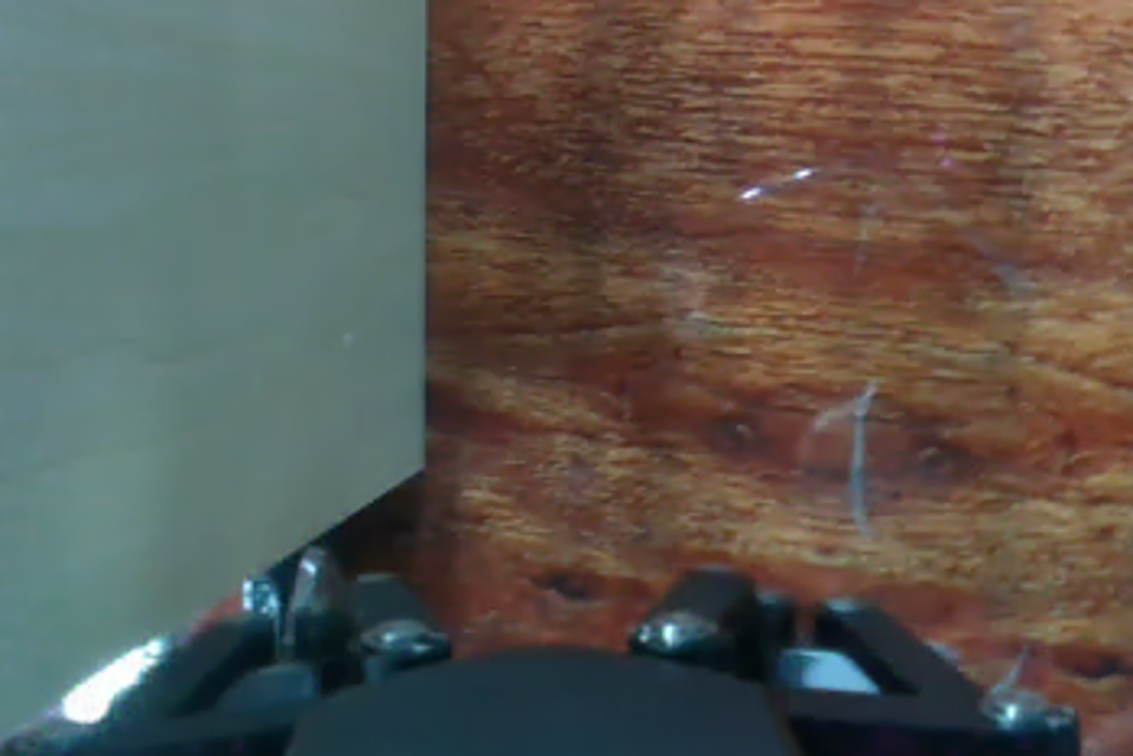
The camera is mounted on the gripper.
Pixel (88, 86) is 21 cm above the tabletop.
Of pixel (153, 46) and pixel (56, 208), pixel (56, 208) is higher.
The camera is 42 cm above the tabletop.
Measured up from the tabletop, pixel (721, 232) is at 0 cm.
